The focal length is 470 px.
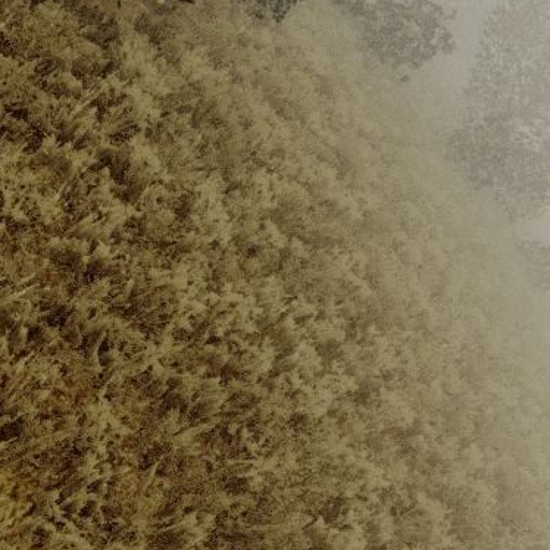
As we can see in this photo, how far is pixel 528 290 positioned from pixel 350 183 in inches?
480

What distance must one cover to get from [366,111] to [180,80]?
8.33 metres

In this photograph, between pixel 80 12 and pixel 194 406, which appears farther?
pixel 80 12

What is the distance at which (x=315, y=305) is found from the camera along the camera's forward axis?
6.37 meters

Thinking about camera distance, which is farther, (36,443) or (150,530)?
(150,530)

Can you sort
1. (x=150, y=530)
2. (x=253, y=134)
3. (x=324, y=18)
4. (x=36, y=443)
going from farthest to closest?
(x=324, y=18)
(x=253, y=134)
(x=150, y=530)
(x=36, y=443)

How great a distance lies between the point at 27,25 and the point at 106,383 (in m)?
3.60

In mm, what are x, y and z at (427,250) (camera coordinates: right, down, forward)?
(3483, -549, 10281)

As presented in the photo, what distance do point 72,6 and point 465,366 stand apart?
820cm

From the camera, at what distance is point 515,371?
10899 mm

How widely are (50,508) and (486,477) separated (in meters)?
6.47

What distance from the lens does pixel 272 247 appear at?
653 centimetres

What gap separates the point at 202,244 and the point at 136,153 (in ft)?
3.66

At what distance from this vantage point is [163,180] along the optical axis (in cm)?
507

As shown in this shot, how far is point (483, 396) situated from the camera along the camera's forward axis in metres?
8.91

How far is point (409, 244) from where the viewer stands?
32.8 feet

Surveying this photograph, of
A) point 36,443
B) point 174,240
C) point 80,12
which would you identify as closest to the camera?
point 36,443

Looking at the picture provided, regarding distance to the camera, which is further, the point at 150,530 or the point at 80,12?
the point at 80,12

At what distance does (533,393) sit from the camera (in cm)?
1137

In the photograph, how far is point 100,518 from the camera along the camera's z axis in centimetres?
340

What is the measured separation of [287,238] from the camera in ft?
23.3

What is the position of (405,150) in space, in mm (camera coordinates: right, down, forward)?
(3400, -3203, 11765)

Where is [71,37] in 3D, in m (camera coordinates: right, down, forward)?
(-2.03, -2.42, 5.10)
